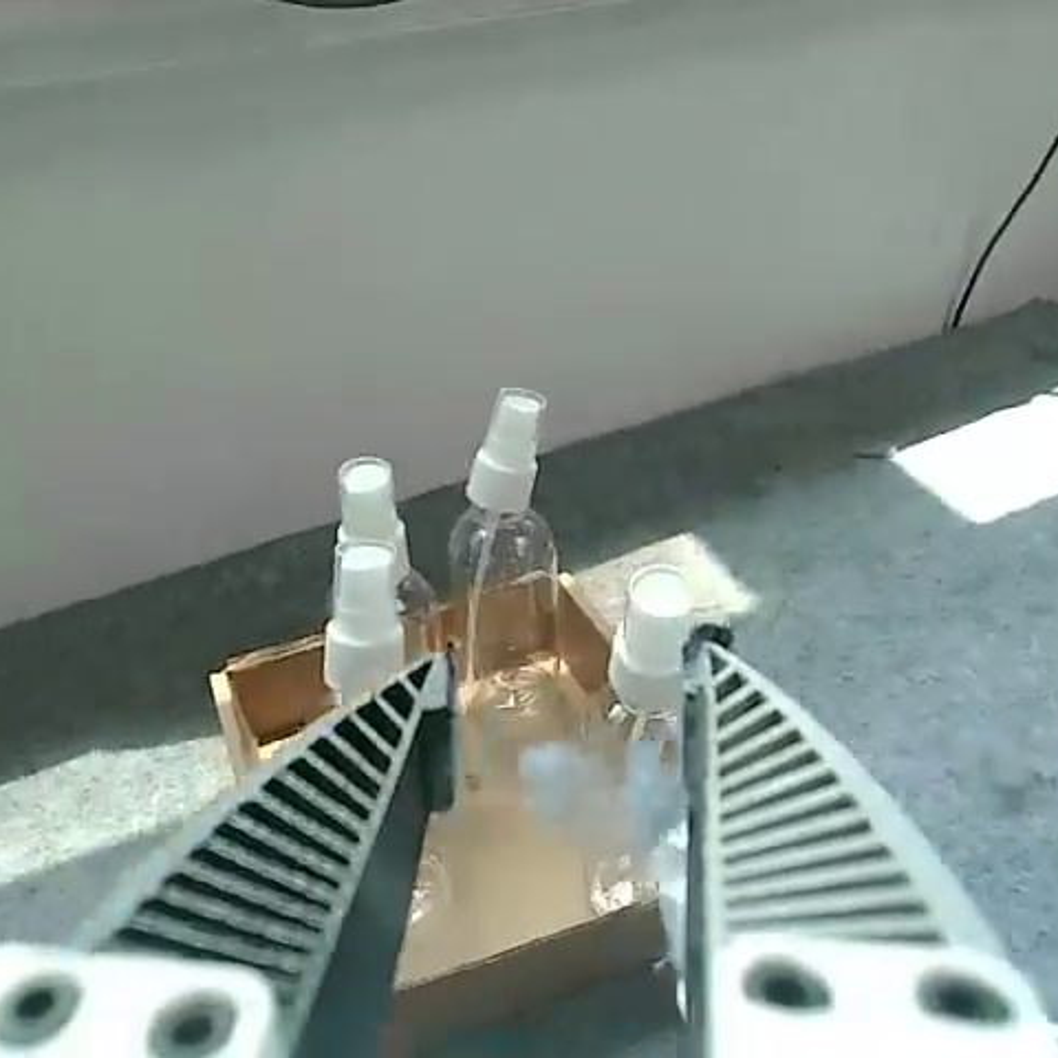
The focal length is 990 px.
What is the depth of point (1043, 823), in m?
0.360
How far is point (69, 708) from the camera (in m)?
0.434
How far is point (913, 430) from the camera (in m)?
0.583
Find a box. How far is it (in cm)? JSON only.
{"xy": [474, 975], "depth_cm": 29.3}
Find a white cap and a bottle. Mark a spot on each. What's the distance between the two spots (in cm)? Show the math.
White cap: at (505, 463), depth ≈ 34.5 cm
Bottle: at (499, 541), depth ≈ 36.7 cm
Offset across the image ≈ 2.7 cm
Depth offset = 36.7 - 34.5 = 2.2 cm
Straight-line distance = √(offset across the image² + depth offset²) = √(2.7² + 2.2²) = 3.5 cm
